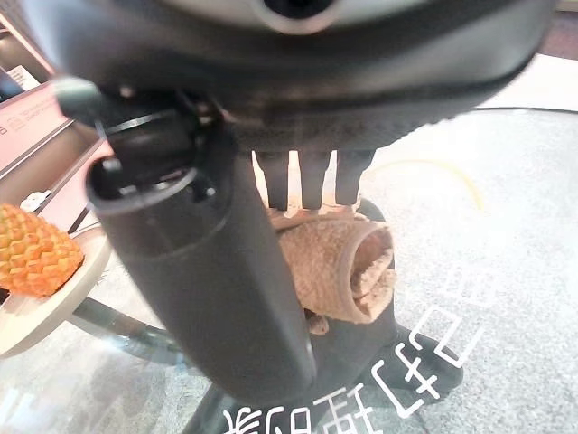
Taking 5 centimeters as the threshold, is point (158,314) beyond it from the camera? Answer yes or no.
Yes
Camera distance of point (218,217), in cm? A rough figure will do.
About 6 centimeters
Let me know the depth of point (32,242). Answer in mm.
About 350 millimeters
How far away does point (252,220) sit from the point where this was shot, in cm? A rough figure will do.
About 7 centimeters
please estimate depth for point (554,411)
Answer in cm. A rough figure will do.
About 33 centimeters
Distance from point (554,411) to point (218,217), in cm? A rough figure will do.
About 50 centimeters
